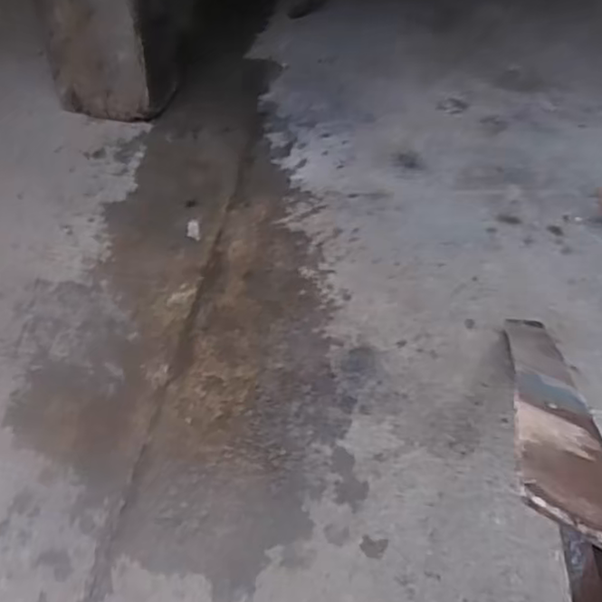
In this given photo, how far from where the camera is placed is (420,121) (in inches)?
49.92

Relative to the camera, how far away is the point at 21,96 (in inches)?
52.99

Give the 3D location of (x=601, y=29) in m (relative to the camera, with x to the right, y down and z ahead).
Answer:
(0.690, -0.632, 1.563)

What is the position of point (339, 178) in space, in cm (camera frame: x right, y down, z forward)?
(6.4, -22.0, 115.9)

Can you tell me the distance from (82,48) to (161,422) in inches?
30.26

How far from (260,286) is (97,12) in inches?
23.73

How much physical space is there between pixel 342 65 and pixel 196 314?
78.3 cm

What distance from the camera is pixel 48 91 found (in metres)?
1.357

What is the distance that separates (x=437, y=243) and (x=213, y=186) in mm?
401

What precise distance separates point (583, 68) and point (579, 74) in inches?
1.70

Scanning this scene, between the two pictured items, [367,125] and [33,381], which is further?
[367,125]

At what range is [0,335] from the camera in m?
0.889

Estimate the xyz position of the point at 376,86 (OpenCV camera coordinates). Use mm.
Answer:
(154, -458, 1383)

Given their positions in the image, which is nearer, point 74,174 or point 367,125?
point 74,174

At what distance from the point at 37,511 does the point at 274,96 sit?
3.138 feet

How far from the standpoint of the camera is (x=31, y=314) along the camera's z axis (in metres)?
0.923

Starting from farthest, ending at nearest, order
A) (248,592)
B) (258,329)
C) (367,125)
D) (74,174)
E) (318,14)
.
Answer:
(318,14) → (367,125) → (74,174) → (258,329) → (248,592)

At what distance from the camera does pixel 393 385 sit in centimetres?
87.1

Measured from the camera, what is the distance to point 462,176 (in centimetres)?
114.7

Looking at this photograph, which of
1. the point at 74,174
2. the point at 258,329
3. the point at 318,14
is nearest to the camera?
the point at 258,329

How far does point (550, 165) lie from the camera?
1189 millimetres

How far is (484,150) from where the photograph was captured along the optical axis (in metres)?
1.196

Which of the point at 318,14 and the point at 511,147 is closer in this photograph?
the point at 511,147
